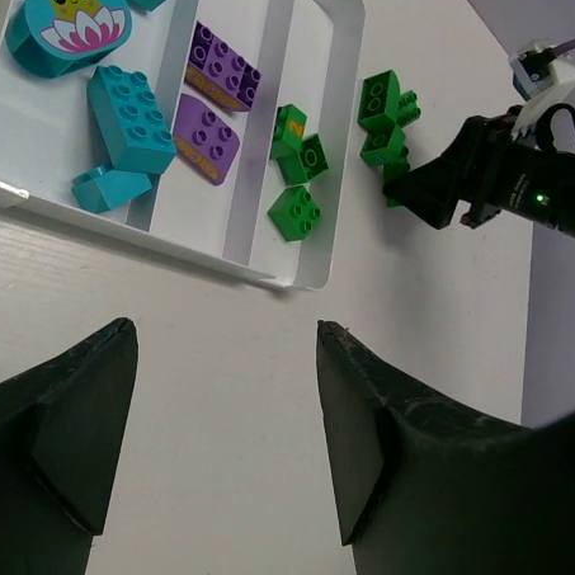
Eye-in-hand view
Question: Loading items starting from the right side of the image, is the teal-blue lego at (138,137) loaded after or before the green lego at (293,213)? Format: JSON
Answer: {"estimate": "after"}

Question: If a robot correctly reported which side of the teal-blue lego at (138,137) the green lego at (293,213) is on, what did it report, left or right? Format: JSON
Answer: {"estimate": "right"}

